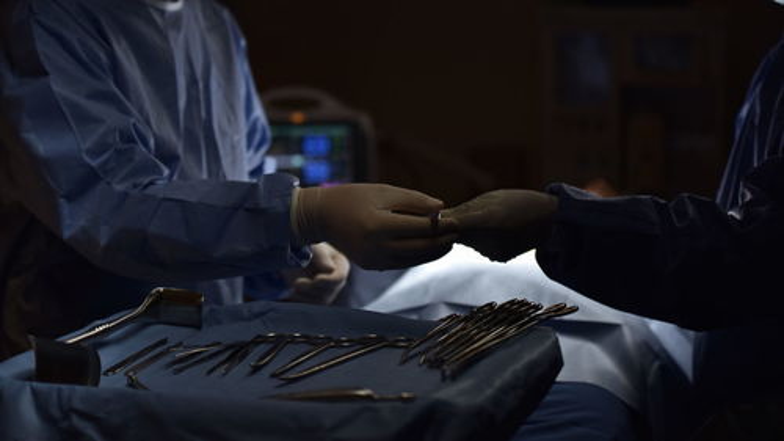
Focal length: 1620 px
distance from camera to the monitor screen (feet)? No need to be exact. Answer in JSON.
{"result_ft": 14}
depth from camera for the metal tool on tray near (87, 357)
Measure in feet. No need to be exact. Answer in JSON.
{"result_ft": 6}
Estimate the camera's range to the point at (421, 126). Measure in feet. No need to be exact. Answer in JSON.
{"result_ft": 17}
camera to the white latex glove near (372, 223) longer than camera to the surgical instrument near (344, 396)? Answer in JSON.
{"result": true}
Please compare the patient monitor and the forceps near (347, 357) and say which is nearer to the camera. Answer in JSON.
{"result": "forceps"}
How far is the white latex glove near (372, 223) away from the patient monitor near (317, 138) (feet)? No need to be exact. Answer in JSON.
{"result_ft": 8}
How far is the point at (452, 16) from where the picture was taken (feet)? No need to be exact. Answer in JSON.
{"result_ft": 17}
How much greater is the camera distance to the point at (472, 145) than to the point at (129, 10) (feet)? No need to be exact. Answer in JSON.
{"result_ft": 10}
